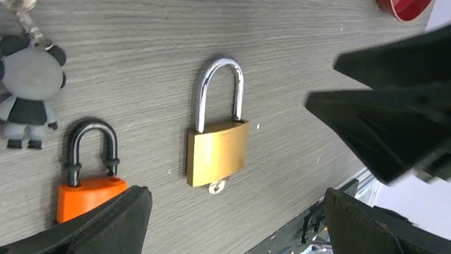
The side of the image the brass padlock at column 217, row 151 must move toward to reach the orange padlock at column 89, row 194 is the left.
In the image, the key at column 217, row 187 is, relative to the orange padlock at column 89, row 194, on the right.
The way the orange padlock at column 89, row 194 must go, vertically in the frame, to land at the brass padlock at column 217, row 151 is up.
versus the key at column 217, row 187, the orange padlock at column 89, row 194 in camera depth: closer
